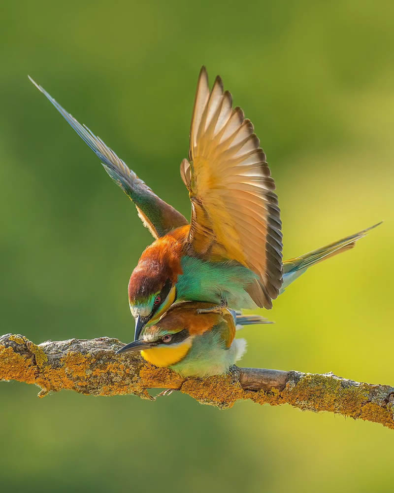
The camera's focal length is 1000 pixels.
So how far away from us is the bee-eater @ (217,217) in this picture in mm?
Answer: about 901 mm
